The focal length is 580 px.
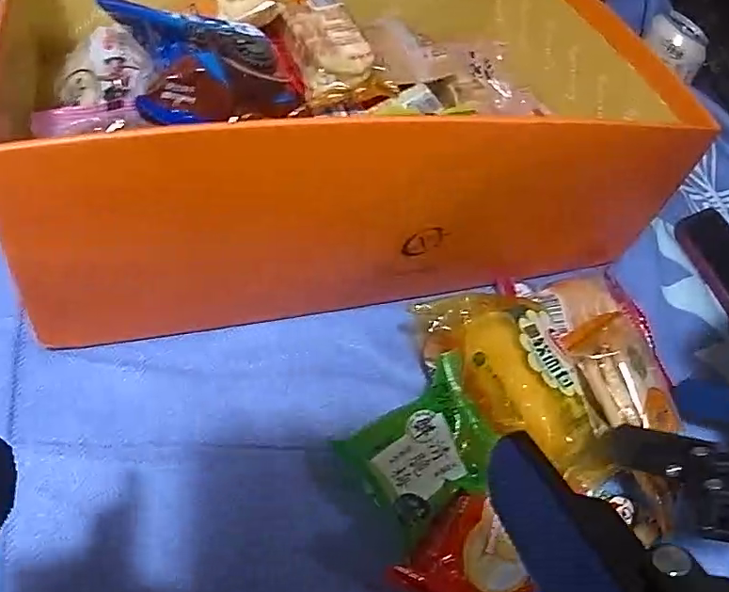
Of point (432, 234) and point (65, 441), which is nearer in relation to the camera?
point (65, 441)

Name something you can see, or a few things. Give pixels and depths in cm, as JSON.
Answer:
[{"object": "red packet", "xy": [466, 561], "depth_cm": 19.7}, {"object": "drink can", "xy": [674, 43], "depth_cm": 44.8}, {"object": "orange box", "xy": [325, 203], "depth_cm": 19.6}, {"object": "green packet", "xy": [409, 458], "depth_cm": 20.5}]

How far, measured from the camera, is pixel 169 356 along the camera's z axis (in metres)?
0.235

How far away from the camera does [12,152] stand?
128mm

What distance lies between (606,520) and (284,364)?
181 mm

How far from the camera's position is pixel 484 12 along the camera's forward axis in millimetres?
406

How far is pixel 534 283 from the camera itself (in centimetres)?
31.1

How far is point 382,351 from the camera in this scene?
10.52 inches

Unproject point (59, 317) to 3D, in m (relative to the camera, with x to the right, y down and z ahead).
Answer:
(-0.116, 0.009, 0.200)

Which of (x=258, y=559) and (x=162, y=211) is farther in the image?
(x=258, y=559)

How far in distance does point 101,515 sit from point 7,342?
0.088 m

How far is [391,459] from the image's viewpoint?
0.676ft

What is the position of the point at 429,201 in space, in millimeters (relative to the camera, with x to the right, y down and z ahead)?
(25, -35, 216)

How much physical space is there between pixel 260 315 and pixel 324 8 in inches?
7.75

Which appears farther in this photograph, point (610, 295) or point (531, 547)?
point (610, 295)

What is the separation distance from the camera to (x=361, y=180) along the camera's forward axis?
191mm

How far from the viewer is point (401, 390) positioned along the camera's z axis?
259 mm

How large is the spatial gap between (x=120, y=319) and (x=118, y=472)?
6.1 centimetres
